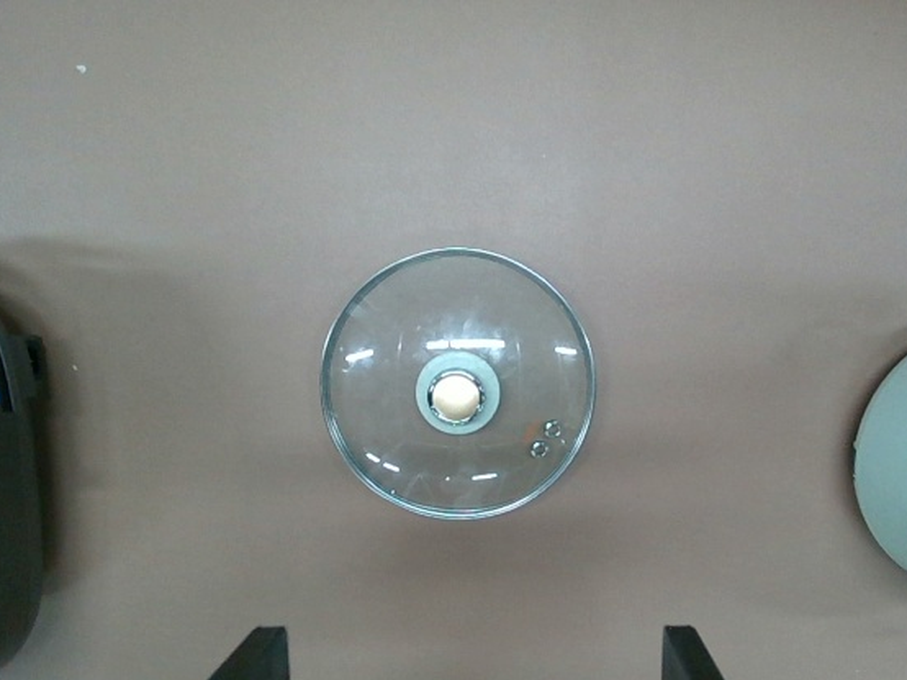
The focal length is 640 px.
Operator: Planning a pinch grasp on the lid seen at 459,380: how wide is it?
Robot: 23.8 cm
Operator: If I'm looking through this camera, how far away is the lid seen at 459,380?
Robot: 51.6 cm
